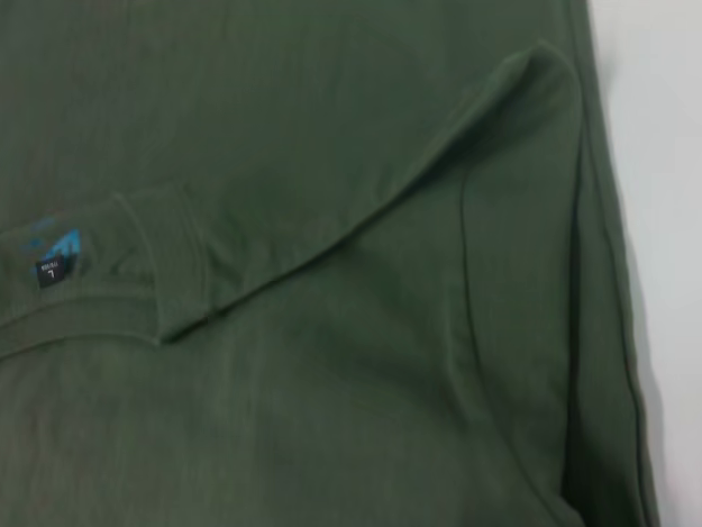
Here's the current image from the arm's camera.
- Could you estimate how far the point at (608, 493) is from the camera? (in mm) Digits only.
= 213
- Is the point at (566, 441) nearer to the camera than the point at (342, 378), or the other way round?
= point at (566, 441)
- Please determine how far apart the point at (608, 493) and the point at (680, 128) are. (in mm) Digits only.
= 132
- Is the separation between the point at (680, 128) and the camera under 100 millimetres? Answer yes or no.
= No.
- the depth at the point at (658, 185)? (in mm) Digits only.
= 243
